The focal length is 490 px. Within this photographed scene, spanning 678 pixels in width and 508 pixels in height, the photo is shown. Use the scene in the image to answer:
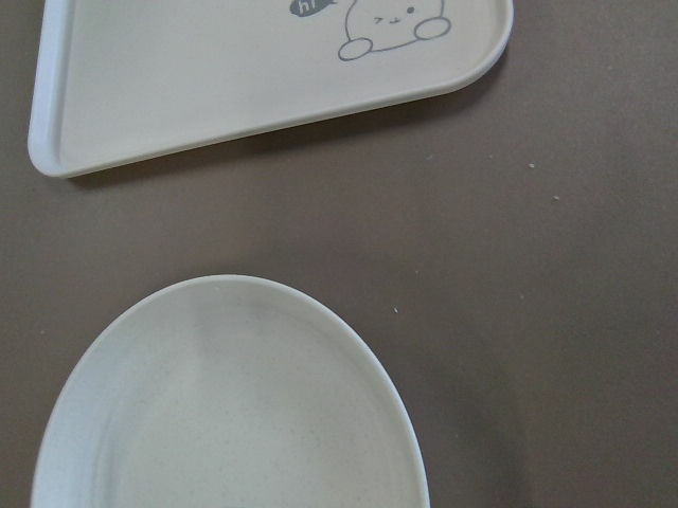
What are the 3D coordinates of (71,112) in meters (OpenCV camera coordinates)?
(-0.184, -0.096, 0.335)

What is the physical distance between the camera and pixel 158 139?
0.302 meters

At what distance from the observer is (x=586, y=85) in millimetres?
219

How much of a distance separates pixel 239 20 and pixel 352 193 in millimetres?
138

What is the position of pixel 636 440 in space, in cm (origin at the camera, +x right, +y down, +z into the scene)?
(11.3, 7.2, 18.6)

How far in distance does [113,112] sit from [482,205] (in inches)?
9.61

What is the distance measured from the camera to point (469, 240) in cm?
22.3

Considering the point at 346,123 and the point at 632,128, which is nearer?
the point at 632,128

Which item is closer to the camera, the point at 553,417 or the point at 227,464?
the point at 553,417

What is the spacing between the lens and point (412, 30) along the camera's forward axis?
0.254 m

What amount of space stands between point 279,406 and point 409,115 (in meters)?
0.157

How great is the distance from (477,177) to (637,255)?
0.241 ft

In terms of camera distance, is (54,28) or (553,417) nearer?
(553,417)

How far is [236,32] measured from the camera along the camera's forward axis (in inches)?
11.68

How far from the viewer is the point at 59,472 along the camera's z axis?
25.2 cm

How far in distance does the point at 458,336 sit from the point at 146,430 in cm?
16.9

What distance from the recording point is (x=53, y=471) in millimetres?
251

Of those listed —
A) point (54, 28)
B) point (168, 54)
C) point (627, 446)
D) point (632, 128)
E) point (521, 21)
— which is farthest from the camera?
point (54, 28)

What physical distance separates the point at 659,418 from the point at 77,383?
10.45 inches

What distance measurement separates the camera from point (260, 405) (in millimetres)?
239

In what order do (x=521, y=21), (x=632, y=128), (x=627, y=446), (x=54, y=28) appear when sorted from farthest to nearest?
(x=54, y=28) > (x=521, y=21) > (x=632, y=128) > (x=627, y=446)

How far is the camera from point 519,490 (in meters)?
0.196

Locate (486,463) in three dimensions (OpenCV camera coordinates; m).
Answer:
(0.060, 0.087, 0.202)
